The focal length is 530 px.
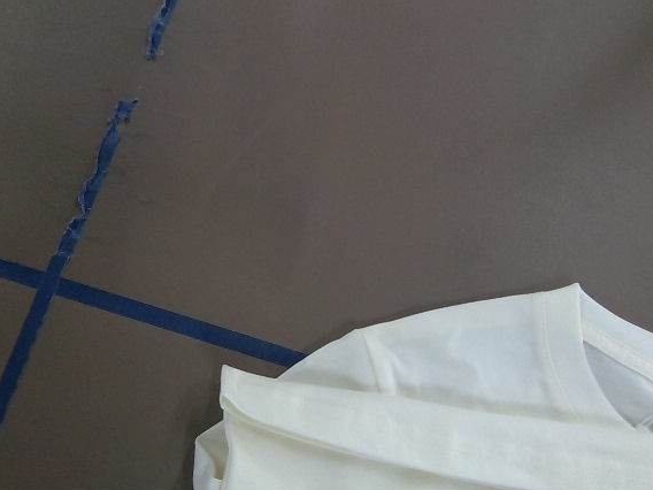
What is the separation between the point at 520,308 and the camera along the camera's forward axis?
310mm

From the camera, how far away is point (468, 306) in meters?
0.308

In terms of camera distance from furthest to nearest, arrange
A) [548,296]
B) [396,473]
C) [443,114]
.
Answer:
1. [443,114]
2. [548,296]
3. [396,473]

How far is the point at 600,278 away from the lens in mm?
325

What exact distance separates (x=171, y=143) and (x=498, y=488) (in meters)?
0.264

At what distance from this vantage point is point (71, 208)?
0.299 m

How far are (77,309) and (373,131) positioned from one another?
0.651 ft

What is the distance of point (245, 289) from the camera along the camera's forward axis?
30.0cm

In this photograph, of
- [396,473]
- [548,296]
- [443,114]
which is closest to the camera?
[396,473]

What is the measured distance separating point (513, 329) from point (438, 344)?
0.044 metres

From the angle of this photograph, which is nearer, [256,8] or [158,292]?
[158,292]

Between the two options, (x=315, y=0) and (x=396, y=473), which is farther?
(x=315, y=0)

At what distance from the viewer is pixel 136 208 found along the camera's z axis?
0.303 meters

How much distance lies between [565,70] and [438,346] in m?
0.199

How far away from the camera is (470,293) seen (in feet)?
1.030

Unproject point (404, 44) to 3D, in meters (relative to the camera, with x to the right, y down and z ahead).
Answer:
(0.049, -0.128, 0.341)

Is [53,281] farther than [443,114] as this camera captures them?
No

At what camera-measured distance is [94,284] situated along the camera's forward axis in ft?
0.959

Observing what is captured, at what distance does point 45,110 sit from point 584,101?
0.332 m

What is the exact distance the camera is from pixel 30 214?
0.296m

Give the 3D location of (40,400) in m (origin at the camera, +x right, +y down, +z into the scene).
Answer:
(-0.150, 0.082, 0.278)

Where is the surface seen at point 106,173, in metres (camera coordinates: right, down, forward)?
(-0.127, -0.041, 0.305)

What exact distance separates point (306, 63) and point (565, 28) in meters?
0.174
